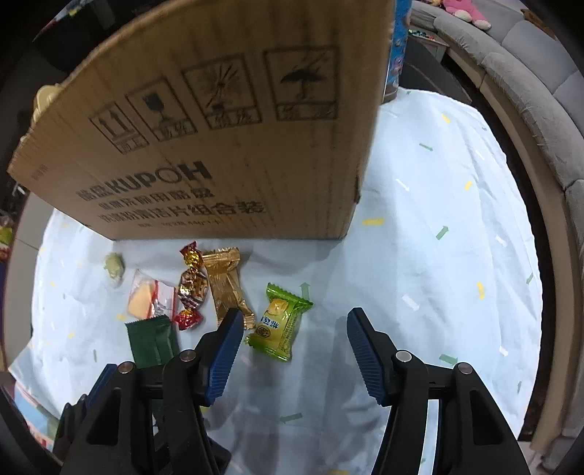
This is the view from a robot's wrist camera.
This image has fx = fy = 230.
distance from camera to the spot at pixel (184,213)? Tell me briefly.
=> About 4.7 inches.
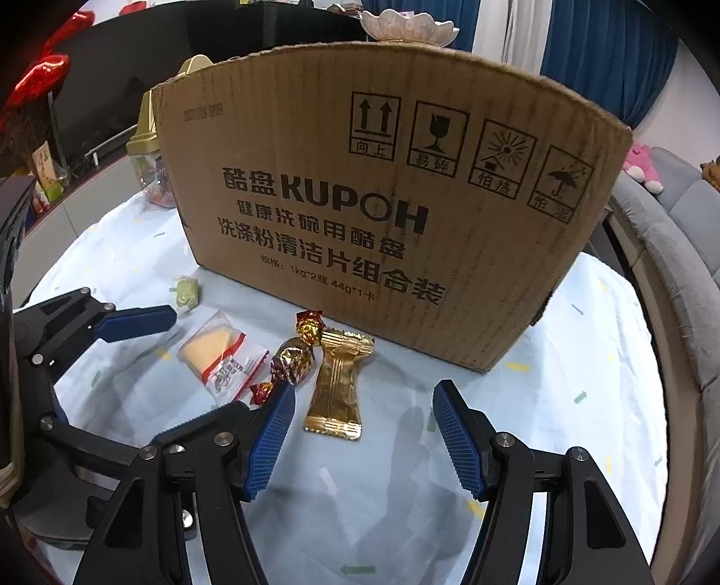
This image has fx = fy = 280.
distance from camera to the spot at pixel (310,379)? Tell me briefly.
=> About 5.8 inches.
